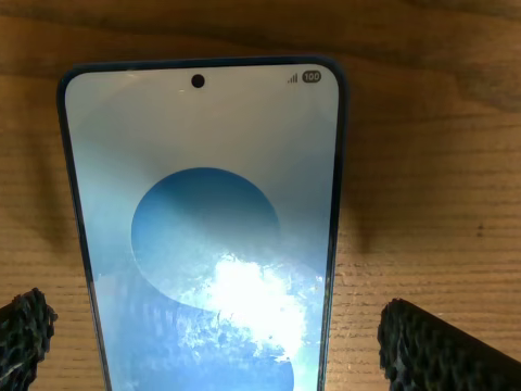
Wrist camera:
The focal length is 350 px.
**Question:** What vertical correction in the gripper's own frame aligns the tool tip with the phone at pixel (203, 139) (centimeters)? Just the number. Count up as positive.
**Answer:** 4.4

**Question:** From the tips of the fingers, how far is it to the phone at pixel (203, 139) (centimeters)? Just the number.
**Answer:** 4.9

